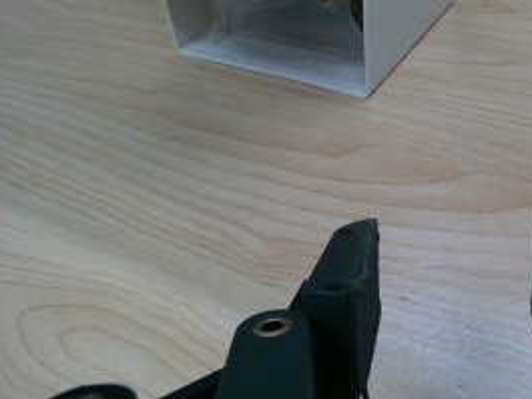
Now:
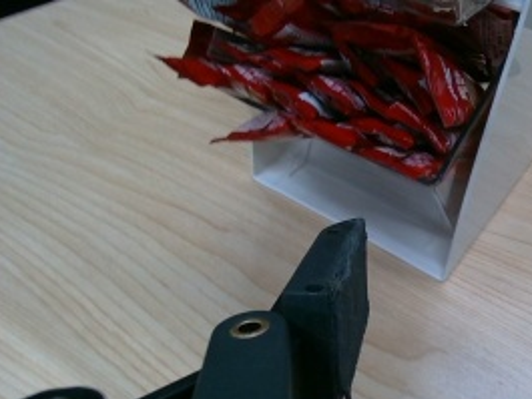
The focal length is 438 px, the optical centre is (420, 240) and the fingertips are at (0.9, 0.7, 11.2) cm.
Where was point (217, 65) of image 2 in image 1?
out of view
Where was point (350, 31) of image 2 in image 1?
out of view
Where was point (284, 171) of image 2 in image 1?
[208, 42]
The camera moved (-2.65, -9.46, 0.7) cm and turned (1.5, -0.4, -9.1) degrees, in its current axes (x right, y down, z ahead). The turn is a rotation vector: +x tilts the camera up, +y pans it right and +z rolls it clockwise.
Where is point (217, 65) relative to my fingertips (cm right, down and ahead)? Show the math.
Same point in image 1: out of view, so can't triangulate
Depth: about 17.6 cm
Right of the camera = (x - centre x) * depth / focal length = (217 - 420) * 17.6 / 438 = -8.2 cm
Down from the camera = (y - centre y) * depth / focal length = (65 - 240) * 17.6 / 438 = -7.0 cm
From the fingertips = (right, down, depth) - fingertips = (-8.2, -7.0, 17.6) - (0.9, 0.7, 11.2) = (-9.1, -7.7, 6.4) cm
Between the fingers? no
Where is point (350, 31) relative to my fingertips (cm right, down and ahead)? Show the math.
Same point in image 1: out of view, so can't triangulate
Depth: about 14.8 cm
Right of the camera = (x - centre x) * depth / focal length = (350 - 420) * 14.8 / 438 = -2.4 cm
Down from the camera = (y - centre y) * depth / focal length = (31 - 240) * 14.8 / 438 = -7.1 cm
From the fingertips = (right, down, depth) - fingertips = (-2.4, -7.1, 14.8) - (0.9, 0.7, 11.2) = (-3.3, -7.8, 3.6) cm
Between the fingers? no
